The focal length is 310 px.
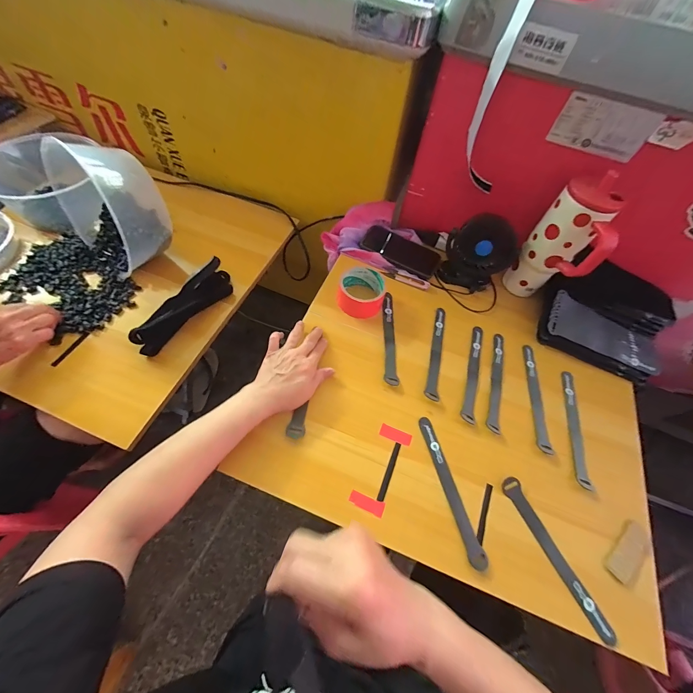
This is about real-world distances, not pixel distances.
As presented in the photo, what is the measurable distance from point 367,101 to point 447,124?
32.2 cm

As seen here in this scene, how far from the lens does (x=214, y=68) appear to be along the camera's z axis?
62.5cm

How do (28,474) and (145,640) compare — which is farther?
(145,640)

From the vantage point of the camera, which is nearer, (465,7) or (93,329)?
(465,7)

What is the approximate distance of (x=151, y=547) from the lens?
0.813m

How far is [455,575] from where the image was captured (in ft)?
1.267

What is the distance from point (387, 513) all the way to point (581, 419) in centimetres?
37.1

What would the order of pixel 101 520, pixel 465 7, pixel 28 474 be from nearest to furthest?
1. pixel 101 520
2. pixel 465 7
3. pixel 28 474

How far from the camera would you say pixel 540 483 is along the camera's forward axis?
0.462 meters

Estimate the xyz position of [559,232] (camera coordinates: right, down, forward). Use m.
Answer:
(0.350, -0.187, 0.503)

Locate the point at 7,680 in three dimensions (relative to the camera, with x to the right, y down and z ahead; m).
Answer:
(-0.210, 0.207, 0.190)

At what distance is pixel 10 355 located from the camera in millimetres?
468

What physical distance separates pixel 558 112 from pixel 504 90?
3.52 inches

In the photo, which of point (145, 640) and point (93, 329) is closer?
point (93, 329)

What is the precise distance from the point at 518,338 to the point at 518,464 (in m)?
0.236

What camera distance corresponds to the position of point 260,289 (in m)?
1.097

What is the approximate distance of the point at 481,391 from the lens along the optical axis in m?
0.514

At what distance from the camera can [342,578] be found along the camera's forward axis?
202 millimetres

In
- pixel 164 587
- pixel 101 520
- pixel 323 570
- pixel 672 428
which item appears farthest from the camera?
pixel 672 428

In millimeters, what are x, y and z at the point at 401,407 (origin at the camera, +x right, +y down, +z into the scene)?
(87, 97, 488)

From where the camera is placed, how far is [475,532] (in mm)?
411

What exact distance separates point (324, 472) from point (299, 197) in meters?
0.774

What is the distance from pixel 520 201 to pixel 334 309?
0.387 m
